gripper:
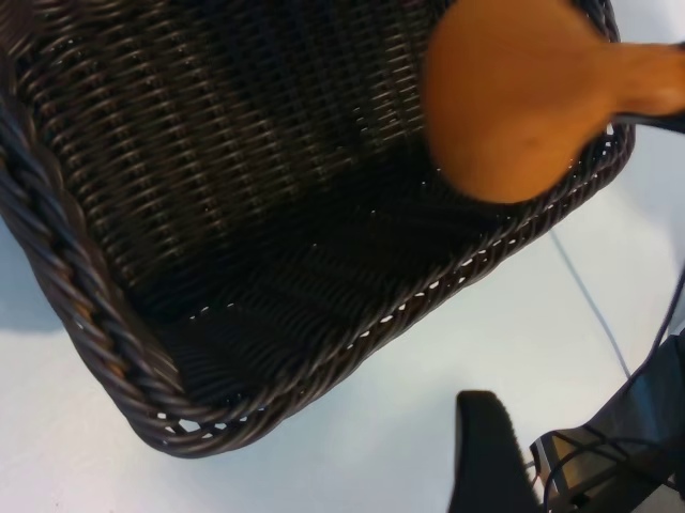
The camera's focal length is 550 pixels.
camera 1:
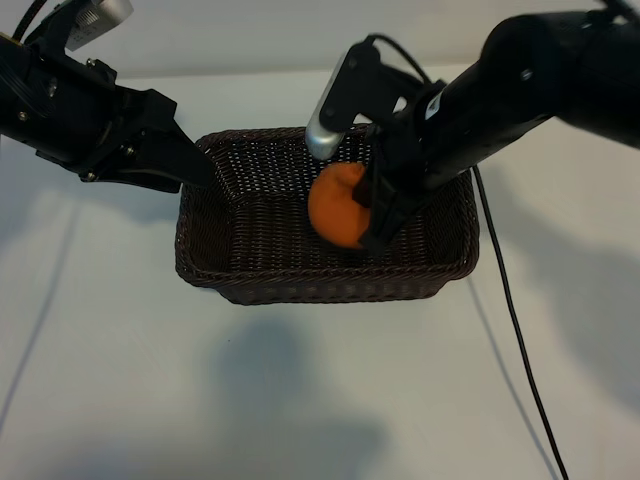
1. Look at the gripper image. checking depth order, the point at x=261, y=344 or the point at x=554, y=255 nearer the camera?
The point at x=261, y=344.
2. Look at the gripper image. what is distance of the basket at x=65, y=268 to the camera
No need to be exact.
About 16 cm.
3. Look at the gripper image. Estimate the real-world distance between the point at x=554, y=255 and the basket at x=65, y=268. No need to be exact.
About 35 cm.
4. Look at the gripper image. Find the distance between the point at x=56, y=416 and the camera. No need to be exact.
About 23 cm.
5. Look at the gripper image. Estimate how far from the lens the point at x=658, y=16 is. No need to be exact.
About 48 cm.
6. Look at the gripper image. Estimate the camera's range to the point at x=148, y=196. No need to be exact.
About 23 cm.
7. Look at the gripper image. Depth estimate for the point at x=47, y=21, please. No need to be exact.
About 21 cm.
